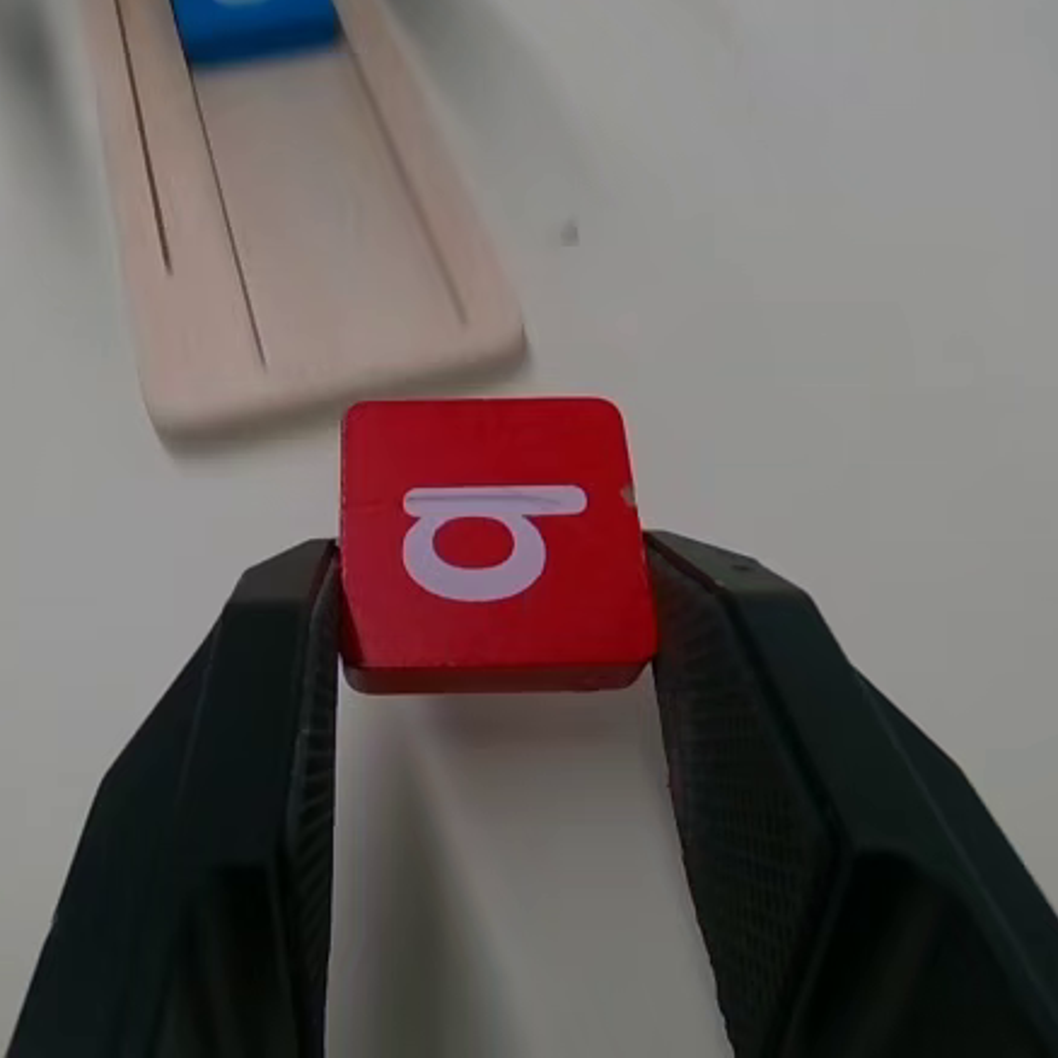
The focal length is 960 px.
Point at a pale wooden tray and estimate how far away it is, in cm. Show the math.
Location: (312, 259)
Opposite edges: (108, 170), (430, 117)
Apparent span = √((430 − 108)² + (170 − 117)²) = 326 px
Physical span ≈ 6.1 cm
Depth = focal length × physical span / apparent span = 960 × 6.1 / 326 = 18.0 cm
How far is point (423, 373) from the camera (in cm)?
15.2
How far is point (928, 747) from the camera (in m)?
0.07
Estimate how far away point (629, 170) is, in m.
0.18
